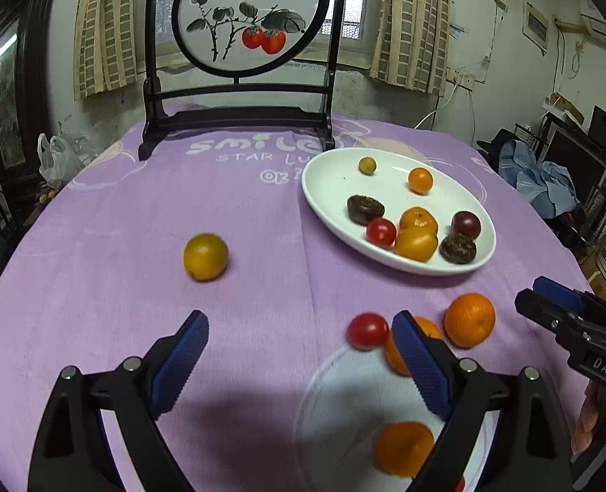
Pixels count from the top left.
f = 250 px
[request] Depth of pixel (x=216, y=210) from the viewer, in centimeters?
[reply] It's about 27.3 centimeters away.
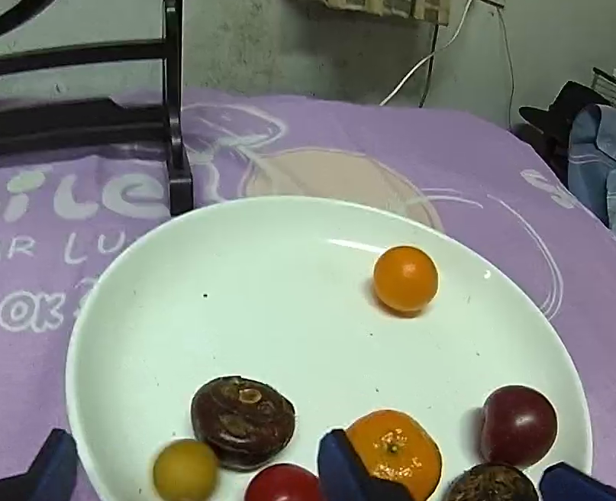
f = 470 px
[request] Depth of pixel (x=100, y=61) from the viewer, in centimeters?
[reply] It's about 30.8 centimeters away.
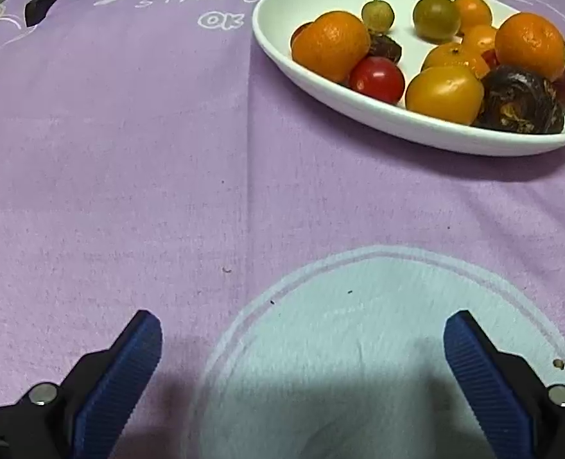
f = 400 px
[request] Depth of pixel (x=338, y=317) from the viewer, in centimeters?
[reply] It's about 14.4 centimeters away.
